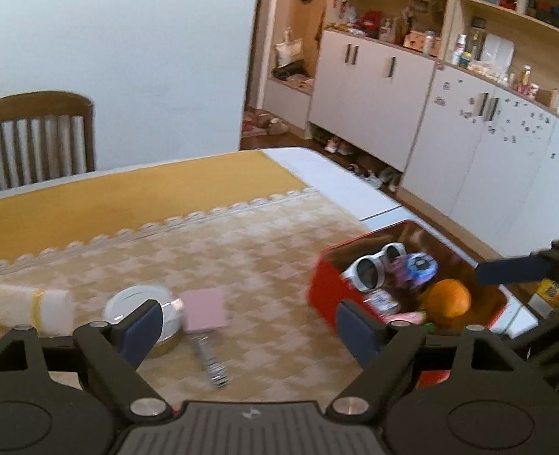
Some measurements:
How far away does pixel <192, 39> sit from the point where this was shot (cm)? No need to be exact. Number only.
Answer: 111
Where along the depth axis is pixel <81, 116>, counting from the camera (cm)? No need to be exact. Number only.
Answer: 86
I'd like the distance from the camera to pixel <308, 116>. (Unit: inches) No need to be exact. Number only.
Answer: 109
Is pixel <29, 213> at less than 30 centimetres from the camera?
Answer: nope
